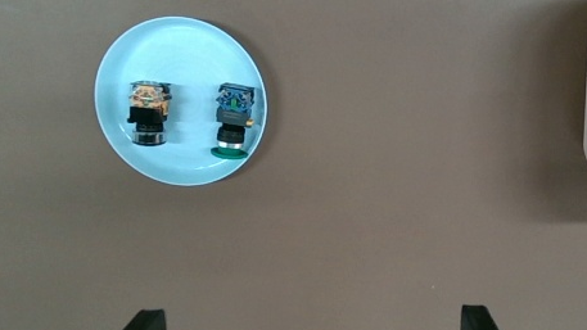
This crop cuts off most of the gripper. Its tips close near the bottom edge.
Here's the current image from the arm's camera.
To grasp the light blue plate at [188, 53], the jaws have to slide left.
The gripper, to aim squarely at the light blue plate at [188, 53], must move in the image up.
The axial distance from the jaws to the light blue plate at [188, 53] is 381 mm.
